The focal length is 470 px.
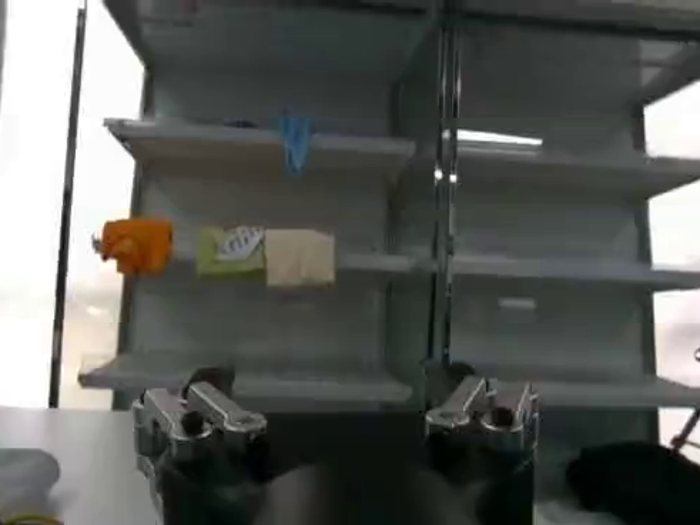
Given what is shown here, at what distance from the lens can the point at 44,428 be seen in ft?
2.006

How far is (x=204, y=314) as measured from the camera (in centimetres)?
161.8

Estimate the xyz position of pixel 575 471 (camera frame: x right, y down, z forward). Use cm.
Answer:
(71.2, 66.1, 151.9)

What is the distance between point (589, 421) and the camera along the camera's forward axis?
1705 mm

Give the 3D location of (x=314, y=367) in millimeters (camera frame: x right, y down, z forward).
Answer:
(-115, 332, 1491)

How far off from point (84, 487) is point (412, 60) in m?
1.492

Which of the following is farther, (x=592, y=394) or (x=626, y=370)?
(x=626, y=370)

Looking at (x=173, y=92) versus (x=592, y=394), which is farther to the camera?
(x=173, y=92)

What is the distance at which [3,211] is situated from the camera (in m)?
1.785

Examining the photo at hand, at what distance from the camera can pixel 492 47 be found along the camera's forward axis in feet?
4.804

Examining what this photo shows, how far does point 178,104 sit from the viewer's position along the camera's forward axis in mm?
1696

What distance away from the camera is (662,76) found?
1.626 m

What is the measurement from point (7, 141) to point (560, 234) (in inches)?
86.03

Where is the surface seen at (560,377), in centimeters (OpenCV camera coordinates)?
(71.6, 39.1, 164.2)

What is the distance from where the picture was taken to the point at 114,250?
123.1 cm

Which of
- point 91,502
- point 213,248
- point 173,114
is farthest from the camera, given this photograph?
point 173,114

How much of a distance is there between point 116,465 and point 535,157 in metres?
1.311

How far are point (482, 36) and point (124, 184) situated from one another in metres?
1.375

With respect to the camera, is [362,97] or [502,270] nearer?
[502,270]

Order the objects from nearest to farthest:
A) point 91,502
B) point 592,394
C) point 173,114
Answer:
1. point 91,502
2. point 592,394
3. point 173,114

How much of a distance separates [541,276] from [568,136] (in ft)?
2.333

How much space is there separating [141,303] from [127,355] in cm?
20.3

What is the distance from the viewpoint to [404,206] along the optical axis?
5.006 ft
